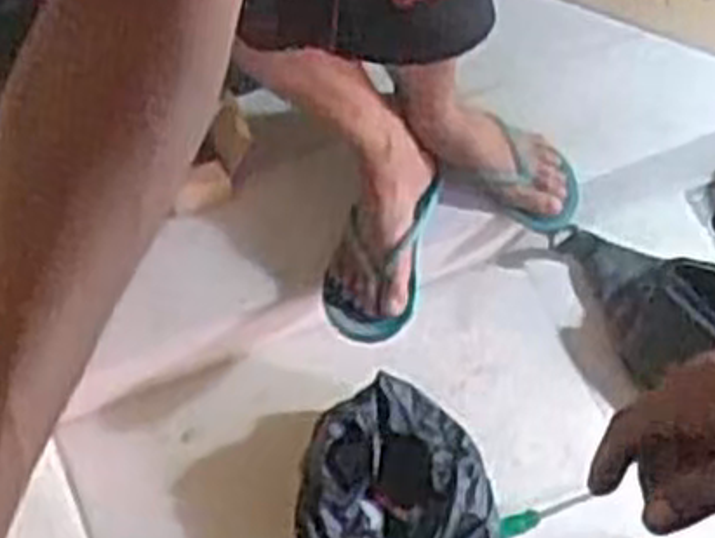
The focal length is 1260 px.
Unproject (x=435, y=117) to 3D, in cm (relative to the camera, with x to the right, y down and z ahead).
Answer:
(9.2, -17.7, 147.9)

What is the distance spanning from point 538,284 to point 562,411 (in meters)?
0.166

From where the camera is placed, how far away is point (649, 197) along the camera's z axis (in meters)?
1.579

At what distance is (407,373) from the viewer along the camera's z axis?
1.497 metres

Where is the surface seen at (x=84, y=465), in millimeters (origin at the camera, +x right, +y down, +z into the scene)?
(-311, 226, 1472)

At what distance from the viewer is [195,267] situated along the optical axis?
59.56 inches

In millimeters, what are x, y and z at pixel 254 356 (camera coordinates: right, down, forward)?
(-122, 104, 1522)

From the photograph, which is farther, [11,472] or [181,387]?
[181,387]

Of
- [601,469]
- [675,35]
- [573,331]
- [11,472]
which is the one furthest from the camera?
[675,35]

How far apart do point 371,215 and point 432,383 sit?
21.3 centimetres

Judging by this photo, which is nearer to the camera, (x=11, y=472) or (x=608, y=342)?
(x=11, y=472)

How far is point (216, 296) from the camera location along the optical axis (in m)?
1.517

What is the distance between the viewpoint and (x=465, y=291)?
1.537m

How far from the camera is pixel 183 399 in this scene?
1508mm

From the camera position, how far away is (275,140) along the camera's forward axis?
4.861ft

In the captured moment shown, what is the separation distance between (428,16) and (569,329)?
0.632 m

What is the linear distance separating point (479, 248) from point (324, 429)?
298mm

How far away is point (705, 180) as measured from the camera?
160.5cm

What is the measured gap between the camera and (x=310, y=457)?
1408 millimetres

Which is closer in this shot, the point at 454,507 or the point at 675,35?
the point at 454,507

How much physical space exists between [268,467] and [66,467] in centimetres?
22.7

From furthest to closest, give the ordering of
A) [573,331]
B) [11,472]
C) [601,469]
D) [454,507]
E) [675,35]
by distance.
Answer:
[675,35] > [573,331] > [454,507] > [601,469] > [11,472]

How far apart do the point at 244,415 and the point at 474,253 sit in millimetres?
336
